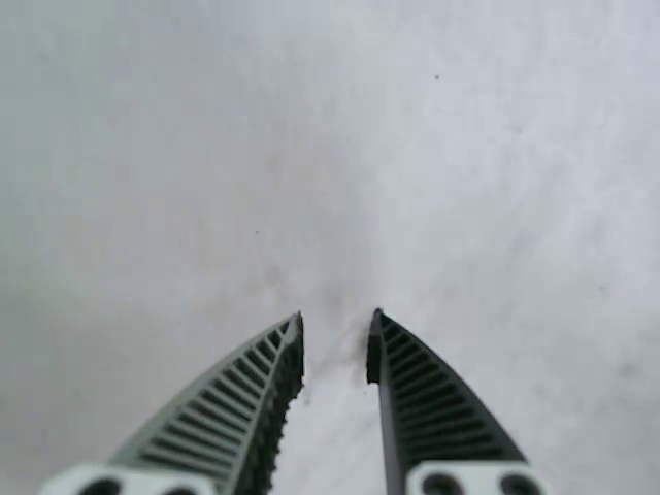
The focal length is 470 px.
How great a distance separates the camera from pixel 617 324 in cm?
12.9

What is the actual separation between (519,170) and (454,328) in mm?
45

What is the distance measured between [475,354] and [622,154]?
6.4 cm

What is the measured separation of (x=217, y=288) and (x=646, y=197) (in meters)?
0.115

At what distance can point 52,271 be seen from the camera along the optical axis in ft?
0.417

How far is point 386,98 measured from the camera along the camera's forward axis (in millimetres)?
118

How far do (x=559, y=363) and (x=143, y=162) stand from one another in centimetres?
12.5

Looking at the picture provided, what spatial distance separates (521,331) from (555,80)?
66mm

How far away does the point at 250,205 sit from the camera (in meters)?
0.124

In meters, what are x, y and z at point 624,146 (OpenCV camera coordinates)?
(0.077, -0.024, 0.119)

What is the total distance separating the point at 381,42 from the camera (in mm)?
116

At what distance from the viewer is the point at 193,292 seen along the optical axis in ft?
0.422

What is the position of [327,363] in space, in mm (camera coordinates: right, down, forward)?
(2, 34, 133)

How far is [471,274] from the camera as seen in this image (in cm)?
12.6

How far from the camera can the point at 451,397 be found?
3.86 inches

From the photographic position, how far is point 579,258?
125 mm

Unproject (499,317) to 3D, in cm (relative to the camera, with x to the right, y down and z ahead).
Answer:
(4.9, 2.1, 12.9)

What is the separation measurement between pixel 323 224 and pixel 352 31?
48 mm
